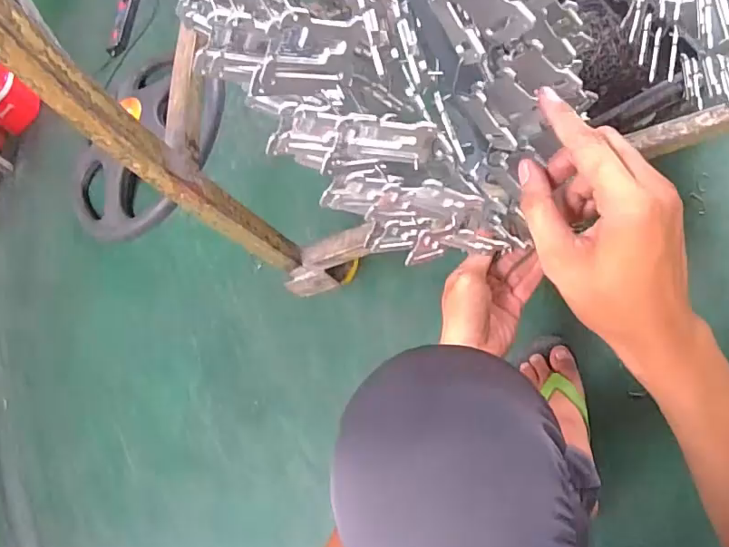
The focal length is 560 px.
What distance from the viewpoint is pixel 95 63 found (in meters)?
1.401

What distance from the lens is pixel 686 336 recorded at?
27.5 centimetres

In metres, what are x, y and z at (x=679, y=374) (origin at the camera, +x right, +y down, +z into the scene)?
(0.171, 0.062, 0.275)

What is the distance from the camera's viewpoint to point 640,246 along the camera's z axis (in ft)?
0.840

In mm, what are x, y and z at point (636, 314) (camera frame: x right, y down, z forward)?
(142, 24, 271)

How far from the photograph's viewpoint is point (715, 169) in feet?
2.346

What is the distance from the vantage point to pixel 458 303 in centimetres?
50.8

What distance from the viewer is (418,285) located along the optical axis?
0.876 m

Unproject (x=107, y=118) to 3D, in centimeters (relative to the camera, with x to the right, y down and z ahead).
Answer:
(-23.4, -11.8, 43.8)

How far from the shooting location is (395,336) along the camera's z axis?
856 millimetres

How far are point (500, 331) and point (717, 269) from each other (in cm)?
39.9

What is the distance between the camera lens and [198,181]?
0.559 meters

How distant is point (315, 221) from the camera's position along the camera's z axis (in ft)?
3.499
